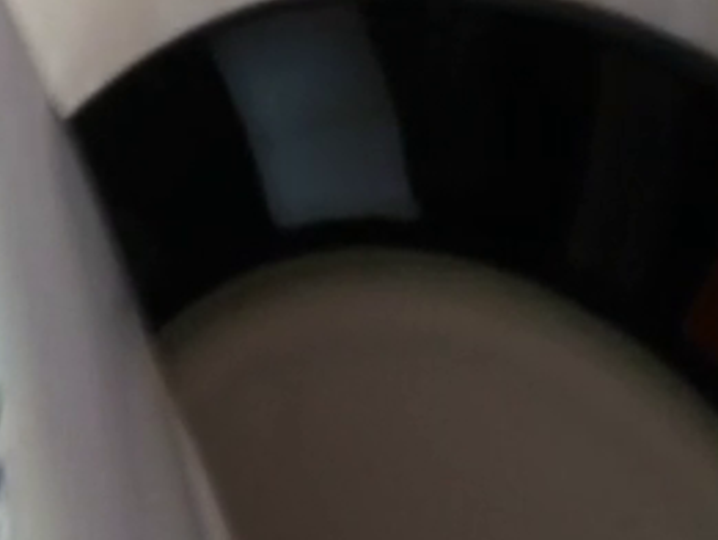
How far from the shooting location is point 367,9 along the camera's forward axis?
166 mm

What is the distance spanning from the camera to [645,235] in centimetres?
14.9

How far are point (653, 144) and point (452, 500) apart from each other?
0.06m

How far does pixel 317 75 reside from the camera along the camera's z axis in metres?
0.17

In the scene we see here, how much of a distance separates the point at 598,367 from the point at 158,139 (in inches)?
2.81

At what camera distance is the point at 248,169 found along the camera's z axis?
189mm

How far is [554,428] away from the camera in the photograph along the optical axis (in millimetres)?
170

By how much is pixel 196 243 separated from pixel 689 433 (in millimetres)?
77

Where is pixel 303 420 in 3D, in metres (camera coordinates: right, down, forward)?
(-0.008, 0.021, 0.196)

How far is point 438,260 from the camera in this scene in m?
0.18

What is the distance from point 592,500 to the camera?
0.550 ft

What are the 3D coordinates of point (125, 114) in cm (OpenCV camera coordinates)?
(-3.3, -2.2, 19.8)

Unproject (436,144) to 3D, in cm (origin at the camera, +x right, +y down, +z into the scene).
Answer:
(0.9, -1.5, 16.6)

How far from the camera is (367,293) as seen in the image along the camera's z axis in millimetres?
186

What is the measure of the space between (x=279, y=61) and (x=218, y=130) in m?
0.02

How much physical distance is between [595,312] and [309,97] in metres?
0.05

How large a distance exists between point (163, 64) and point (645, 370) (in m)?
0.08

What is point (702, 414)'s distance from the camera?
0.501 ft
